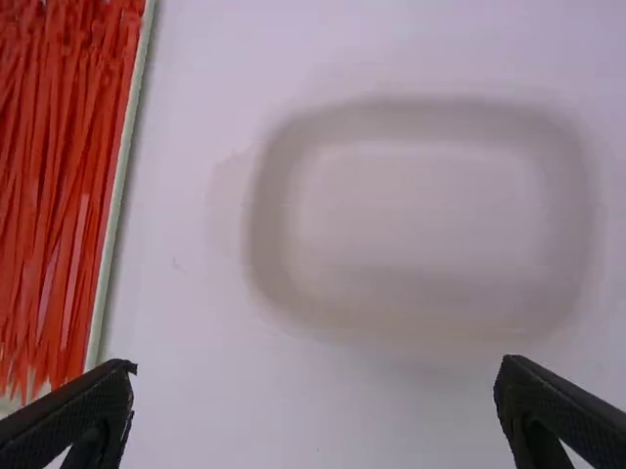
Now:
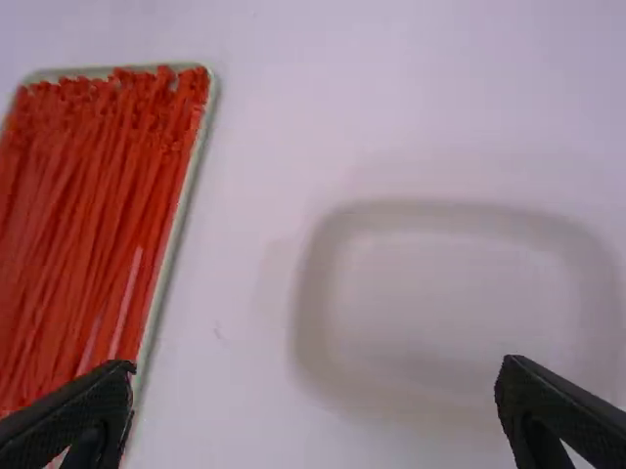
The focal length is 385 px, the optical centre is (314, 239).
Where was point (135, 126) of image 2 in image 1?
[67, 43]
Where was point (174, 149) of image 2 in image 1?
[113, 67]
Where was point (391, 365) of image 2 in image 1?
[357, 286]
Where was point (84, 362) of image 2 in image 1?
[42, 304]
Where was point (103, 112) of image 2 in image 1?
[30, 31]
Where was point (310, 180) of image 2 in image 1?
[264, 91]
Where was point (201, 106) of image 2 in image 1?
[139, 17]
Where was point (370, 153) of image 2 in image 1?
[329, 55]
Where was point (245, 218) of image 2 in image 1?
[197, 140]
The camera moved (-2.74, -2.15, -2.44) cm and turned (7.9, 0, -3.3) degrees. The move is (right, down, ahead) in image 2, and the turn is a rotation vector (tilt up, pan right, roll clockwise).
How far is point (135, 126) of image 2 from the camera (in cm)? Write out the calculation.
Match in image 1: (67, 43)
Lens distortion: small
With the camera's turn undone = (67, 43) rotated by (-7.9, 0, 3.3) degrees = (91, 93)
Disparity in x = 91 − 135 = -44 px
Pixels from centre = 91 − 314 = -223 px
Depth = (focal length × move right − pixels from centre × move ahead) / disparity = (385 × (-2.74) − (-223) × (-2.44)) / (-44) = (-1054.9 − 544.12) / (-44) = -1599.02 / (-44) = 36.3 cm
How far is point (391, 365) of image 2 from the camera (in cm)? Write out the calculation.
Match in image 1: (357, 286)
Lens distortion: small
With the camera's turn undone = (357, 286) rotated by (-7.9, 0, 3.3) degrees = (354, 344)
Disparity in x = 354 − 391 = -37 px
Pixels from centre = 354 − 314 = 40 px
Depth = (focal length × move right − pixels from centre × move ahead) / disparity = (385 × (-2.74) − 40 × (-2.44)) / (-37) = (-1054.9 − (-97.6)) / (-37) = -957.3 / (-37) = 25.9 cm
